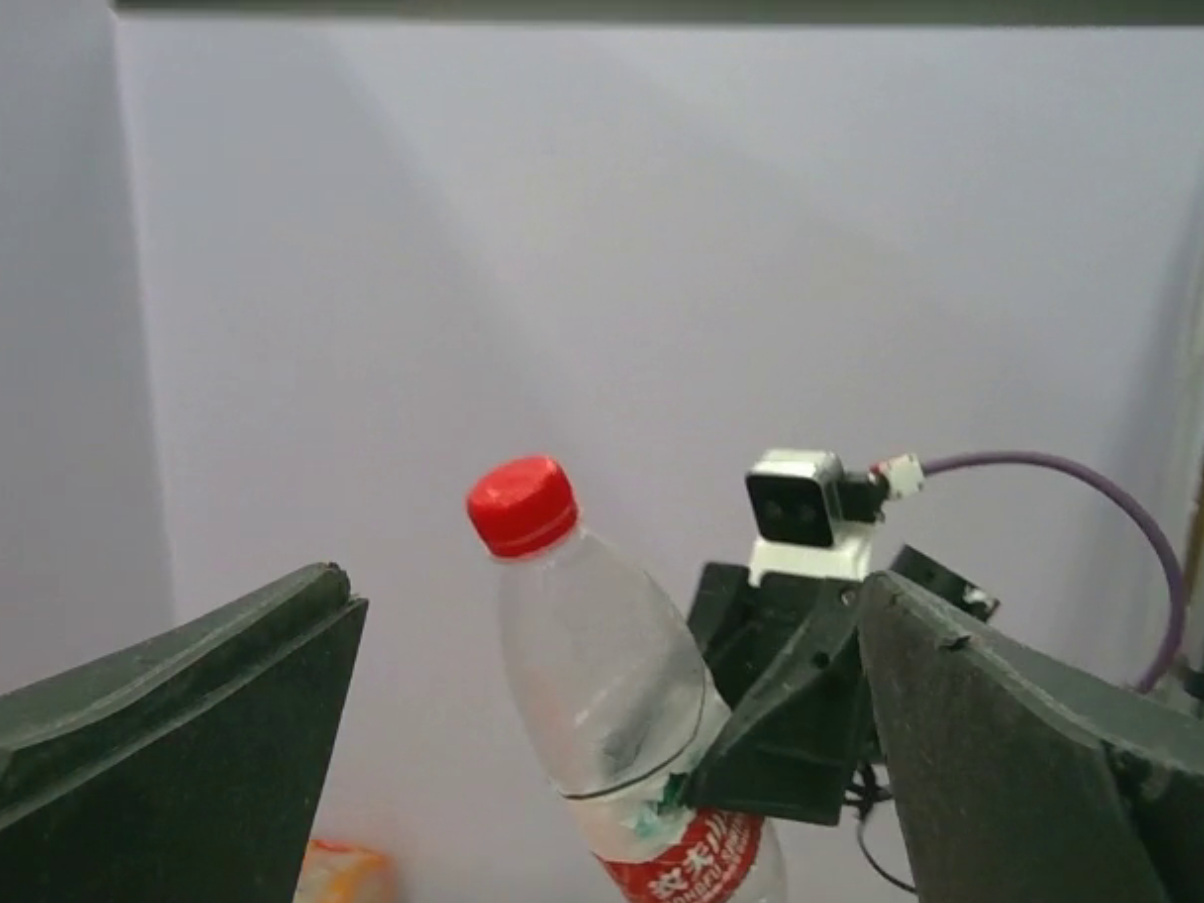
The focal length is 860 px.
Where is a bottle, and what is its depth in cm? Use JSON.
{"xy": [608, 674], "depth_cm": 26.0}
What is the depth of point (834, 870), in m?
0.870
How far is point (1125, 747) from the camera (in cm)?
7.3
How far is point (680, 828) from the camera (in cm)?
29.0
